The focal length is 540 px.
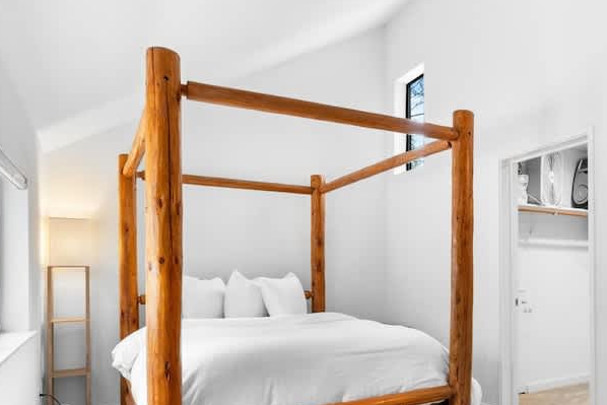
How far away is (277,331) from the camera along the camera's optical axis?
307 cm

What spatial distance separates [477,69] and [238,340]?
9.03 ft

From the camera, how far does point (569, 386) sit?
4.46m

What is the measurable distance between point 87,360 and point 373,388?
226 cm

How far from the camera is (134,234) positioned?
406 cm

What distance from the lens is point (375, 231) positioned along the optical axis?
5.15m

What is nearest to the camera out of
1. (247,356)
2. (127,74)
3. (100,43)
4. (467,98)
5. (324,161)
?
(247,356)

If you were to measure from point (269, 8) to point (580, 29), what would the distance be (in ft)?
6.15

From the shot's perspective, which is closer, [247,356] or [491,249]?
[247,356]

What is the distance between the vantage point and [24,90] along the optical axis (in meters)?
3.22

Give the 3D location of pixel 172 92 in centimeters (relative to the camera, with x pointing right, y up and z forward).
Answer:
(-48, 40, 230)

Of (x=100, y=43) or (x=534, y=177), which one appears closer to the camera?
(x=100, y=43)

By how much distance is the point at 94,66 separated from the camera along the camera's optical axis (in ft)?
10.3

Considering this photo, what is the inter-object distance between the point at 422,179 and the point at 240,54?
172cm

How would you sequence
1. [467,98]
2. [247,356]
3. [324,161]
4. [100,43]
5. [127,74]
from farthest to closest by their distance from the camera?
[324,161] → [467,98] → [127,74] → [100,43] → [247,356]

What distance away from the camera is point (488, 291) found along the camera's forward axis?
3778 millimetres

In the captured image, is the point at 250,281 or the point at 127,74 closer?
the point at 127,74

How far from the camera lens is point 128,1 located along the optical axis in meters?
2.62

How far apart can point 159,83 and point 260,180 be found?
2.62 metres

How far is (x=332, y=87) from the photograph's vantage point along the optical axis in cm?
532

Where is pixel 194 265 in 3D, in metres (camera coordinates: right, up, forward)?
(-0.84, -0.53, 4.55)

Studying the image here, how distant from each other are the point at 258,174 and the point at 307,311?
4.17 ft

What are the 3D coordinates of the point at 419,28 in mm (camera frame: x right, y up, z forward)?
(1064, 1512, 4930)
